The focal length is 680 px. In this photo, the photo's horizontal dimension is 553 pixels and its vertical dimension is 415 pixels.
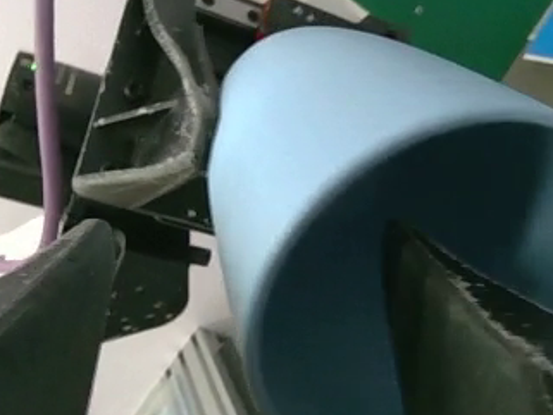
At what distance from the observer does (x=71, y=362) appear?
0.117 meters

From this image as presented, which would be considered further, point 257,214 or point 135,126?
point 135,126

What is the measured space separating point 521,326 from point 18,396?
0.067m

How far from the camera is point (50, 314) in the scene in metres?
0.104

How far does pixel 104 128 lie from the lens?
0.227 metres

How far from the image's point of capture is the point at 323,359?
0.493 feet

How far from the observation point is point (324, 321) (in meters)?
0.159

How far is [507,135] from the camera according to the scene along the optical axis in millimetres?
147

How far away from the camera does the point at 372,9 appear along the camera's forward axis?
0.589 metres

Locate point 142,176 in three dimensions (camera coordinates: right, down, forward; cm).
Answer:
(-3.8, -0.9, 18.9)

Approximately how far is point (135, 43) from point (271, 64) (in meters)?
0.091

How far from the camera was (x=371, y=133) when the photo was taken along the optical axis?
0.109 metres

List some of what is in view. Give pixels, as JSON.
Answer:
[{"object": "blue cup", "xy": [402, 154]}]

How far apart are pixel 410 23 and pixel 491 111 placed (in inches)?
20.83

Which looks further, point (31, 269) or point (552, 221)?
point (552, 221)

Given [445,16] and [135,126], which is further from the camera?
[445,16]

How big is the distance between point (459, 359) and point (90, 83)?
0.819 ft

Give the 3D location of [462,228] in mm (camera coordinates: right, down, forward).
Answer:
(45, 5, 164)
